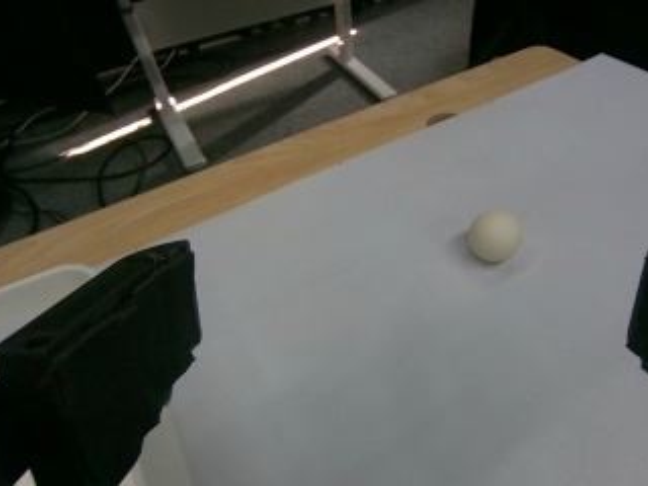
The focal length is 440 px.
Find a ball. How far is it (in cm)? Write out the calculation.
Pixel: (495, 235)
Endpoints: (466, 237), (521, 237)
Size in the image = 521 - 466 = 55 px
True size ≈ 4.0 cm
Depth = focal length × true size / size in the image = 440 × 4.0 / 55 = 32.0 cm
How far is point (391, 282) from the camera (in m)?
0.338
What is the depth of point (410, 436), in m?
0.262
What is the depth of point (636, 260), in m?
0.347
